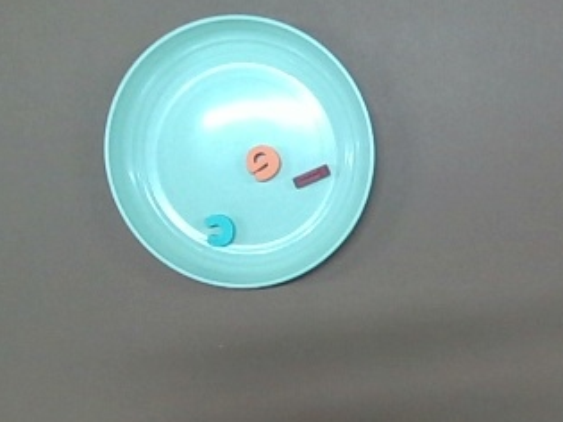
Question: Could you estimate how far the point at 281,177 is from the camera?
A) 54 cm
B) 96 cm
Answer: A

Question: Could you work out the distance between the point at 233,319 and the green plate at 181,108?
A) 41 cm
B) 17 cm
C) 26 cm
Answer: B

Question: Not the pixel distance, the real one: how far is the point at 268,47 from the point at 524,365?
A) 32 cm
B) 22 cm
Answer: A

